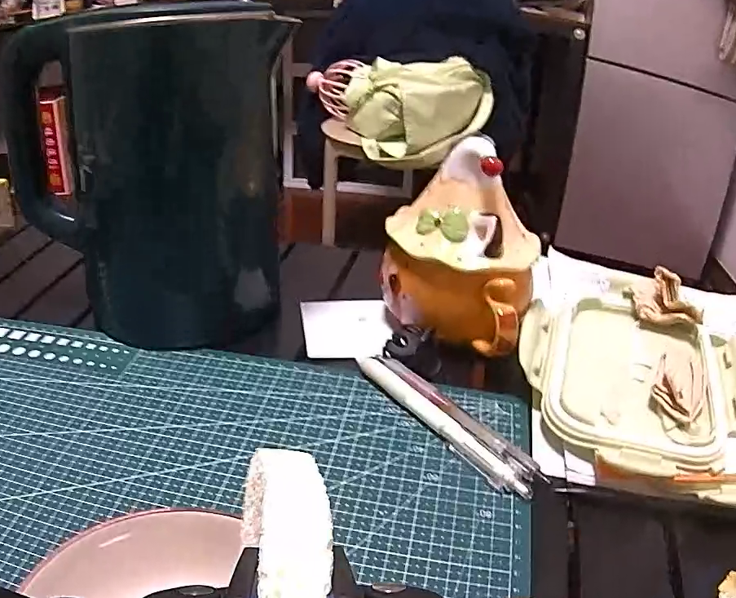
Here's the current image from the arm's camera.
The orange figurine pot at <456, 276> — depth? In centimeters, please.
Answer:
40.2
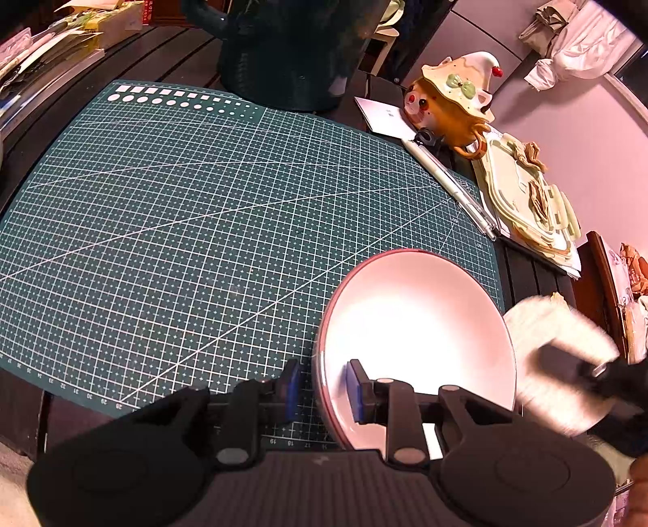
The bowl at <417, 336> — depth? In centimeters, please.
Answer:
15.9
